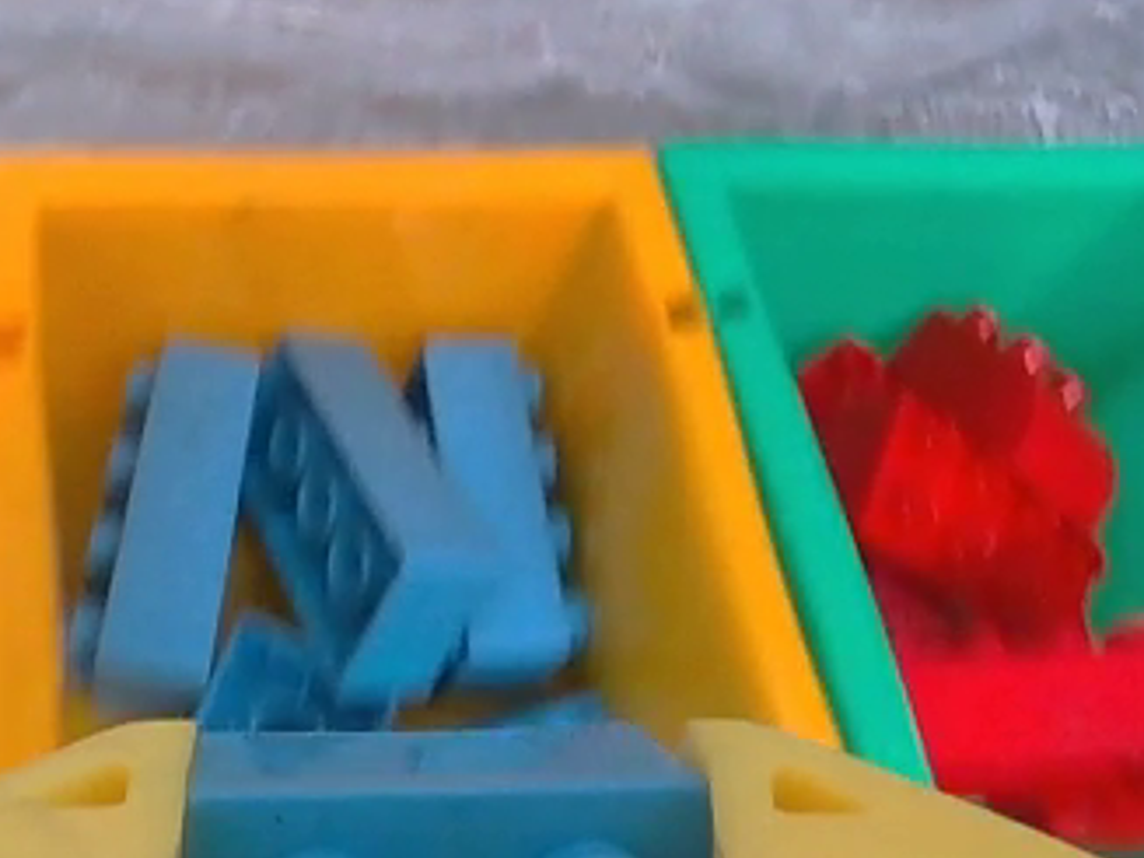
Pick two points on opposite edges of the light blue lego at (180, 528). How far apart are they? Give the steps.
Actual span ~ 2.4 cm
Edge pixels: (104, 515), (231, 537)
Span in pixels = sqrt((231 - 104)**2 + (537 - 515)**2) = 129 px
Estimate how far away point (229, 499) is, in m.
0.245
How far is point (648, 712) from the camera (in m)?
0.238
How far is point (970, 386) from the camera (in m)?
0.288
